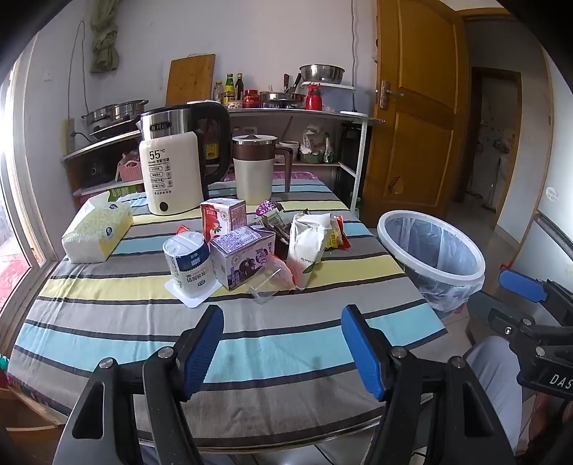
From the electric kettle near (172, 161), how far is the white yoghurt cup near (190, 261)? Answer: Around 10.1 in.
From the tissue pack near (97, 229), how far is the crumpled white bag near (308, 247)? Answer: Around 12.9 in.
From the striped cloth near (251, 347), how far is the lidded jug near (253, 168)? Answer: Around 12.7 in.
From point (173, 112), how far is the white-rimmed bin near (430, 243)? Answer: Around 24.7 in.
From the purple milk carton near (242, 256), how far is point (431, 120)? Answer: Around 59.4 in.
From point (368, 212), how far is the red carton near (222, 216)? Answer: Around 50.4 in.
